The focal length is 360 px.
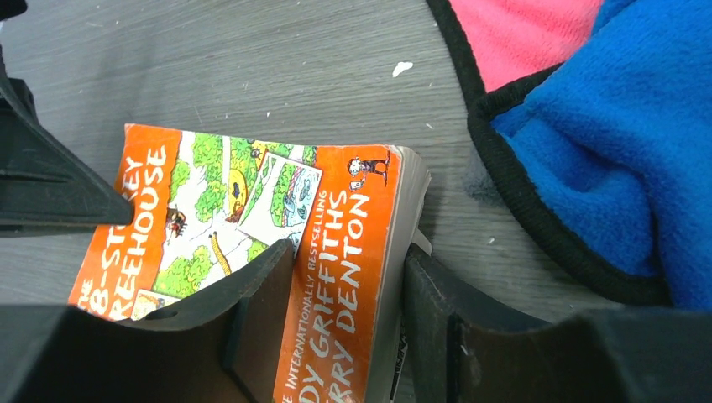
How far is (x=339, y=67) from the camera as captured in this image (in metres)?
0.201

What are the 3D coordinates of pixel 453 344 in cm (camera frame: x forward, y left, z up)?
(7.0, -2.0, -2.7)

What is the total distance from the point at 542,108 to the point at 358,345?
0.095 metres

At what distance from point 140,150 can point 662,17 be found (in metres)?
0.243

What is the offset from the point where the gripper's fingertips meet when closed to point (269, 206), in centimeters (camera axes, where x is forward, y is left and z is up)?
(1.2, 3.3, 1.8)

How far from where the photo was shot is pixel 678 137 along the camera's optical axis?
0.093 m

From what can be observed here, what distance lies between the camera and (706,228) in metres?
0.087

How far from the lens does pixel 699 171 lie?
8.8 cm

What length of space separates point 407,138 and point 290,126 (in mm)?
72

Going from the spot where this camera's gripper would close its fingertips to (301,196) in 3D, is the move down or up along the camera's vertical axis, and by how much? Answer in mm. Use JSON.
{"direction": "up", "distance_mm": 22}

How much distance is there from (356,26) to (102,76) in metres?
0.256

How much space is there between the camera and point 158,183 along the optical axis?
0.669 ft

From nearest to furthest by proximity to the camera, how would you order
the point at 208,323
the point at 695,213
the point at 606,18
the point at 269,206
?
the point at 208,323 → the point at 695,213 → the point at 606,18 → the point at 269,206

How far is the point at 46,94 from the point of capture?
0.367 m

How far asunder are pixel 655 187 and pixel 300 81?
0.575 ft

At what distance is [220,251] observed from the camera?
17.0 centimetres

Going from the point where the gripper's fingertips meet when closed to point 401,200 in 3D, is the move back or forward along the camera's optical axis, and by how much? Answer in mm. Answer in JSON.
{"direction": "back", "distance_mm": 25}

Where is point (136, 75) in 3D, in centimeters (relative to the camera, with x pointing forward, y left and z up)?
(29.8, 17.8, 10.8)

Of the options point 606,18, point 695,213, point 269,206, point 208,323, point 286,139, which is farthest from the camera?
point 286,139

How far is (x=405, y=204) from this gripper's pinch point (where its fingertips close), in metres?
0.037

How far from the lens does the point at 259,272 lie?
106 millimetres

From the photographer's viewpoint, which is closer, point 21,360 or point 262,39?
point 21,360

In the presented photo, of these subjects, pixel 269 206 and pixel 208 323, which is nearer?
pixel 208 323

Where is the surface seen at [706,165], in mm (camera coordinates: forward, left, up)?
(90, -89, 10)

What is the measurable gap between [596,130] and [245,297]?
100mm

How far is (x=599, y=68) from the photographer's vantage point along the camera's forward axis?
0.328 ft

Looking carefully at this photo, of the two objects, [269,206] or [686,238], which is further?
[269,206]
